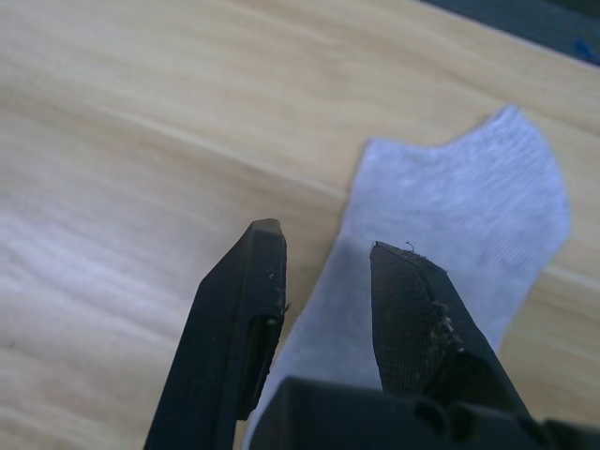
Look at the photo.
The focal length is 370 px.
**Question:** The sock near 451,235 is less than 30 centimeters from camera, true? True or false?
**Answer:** True

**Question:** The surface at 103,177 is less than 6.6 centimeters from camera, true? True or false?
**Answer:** False

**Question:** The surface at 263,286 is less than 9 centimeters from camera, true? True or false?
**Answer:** True

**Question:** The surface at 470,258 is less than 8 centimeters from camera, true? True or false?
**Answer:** False

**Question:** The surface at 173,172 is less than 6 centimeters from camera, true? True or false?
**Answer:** False

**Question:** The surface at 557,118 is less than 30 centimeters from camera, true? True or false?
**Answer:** True

